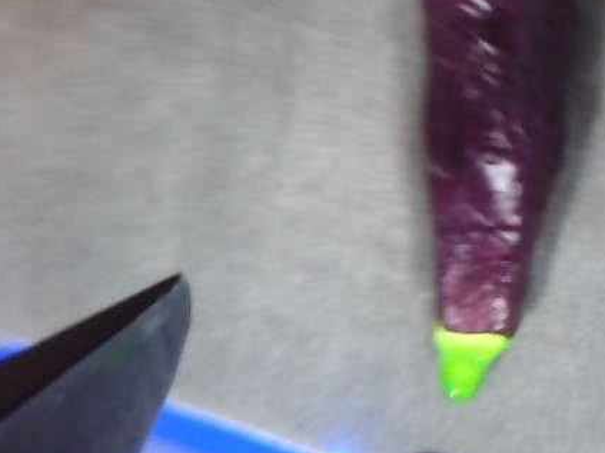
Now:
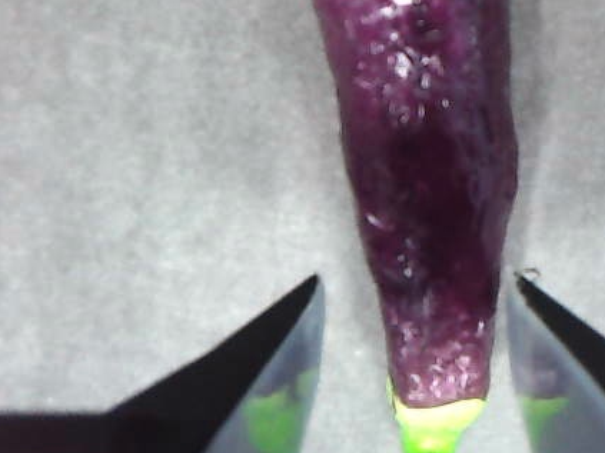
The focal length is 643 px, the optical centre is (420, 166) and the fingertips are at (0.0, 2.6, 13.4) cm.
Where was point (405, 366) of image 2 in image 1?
[444, 294]
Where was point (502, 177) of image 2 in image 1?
[547, 154]
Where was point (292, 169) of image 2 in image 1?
[390, 136]
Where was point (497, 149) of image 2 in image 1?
[544, 129]
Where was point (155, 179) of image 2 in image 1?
[285, 131]
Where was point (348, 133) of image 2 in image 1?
[430, 102]
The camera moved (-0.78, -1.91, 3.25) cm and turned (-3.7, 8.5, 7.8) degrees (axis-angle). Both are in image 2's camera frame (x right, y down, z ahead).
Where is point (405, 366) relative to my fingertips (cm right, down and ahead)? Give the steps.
Same point in image 1: (444, 294)
Lens distortion: small
Corrected for the turn = (444, 294) rotated by (3.7, -8.5, -7.8) degrees = (363, 254)
Disparity in y = 254 − 366 = -112 px
Pixels from centre = 254 − 166 = 88 px
Depth = (focal length × move down − pixels from centre × move ahead) / disparity = (643 × (-1.91) − 88 × 3.25) / (-112) = (-1228.13 − 286) / (-112) = -1514.13 / (-112) = 13.5 cm
Right of the camera = (x − centre x) × depth / focal length = (405 − 420) × 13.5 / 643 = -0.3 cm
Down from the camera = (y − centre y) × depth / focal length = (366 − 166) × 13.5 / 643 = 4.2 cm
From the fingertips = (right, down, depth) − fingertips = (-0.3, 4.2, 13.5) − (0.0, 2.6, 13.4) = (-0.3, 1.6, 0.1) cm
Between the fingers? maybe
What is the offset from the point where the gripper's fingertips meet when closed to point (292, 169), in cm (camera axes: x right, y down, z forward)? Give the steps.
Same point in image 1: (390, 136)
Lens distortion: small
Corrected for the turn = (390, 136) rotated by (3.7, -8.5, -7.8) degrees = (286, 104)
Disparity in y = 104 − 169 = -65 px
Pixels from centre = 104 − 166 = -62 px
Depth = (focal length × move down − pixels from centre × move ahead) / disparity = (643 × (-1.91) − (-62) × 3.25) / (-65) = (-1228.13 − (-201.5)) / (-65) = -1026.63 / (-65) = 15.8 cm
Right of the camera = (x − centre x) × depth / focal length = (292 − 420) × 15.8 / 643 = -3.1 cm
Down from the camera = (y − centre y) × depth / focal length = (169 − 166) × 15.8 / 643 = 0.1 cm
From the fingertips = (right, down, depth) − fingertips = (-3.1, 0.1, 15.8) − (0.0, 2.6, 13.4) = (-3.1, -2.5, 2.4) cm
Between the fingers? no
